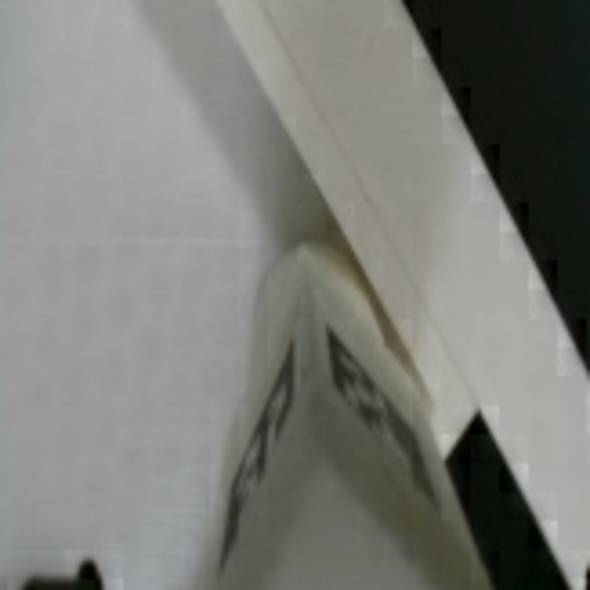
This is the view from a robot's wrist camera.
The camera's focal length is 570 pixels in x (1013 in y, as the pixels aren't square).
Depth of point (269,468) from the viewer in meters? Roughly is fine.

Around 0.08 m.

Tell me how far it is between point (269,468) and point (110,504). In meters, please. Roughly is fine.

~0.09 m

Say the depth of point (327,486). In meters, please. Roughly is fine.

0.06 m.

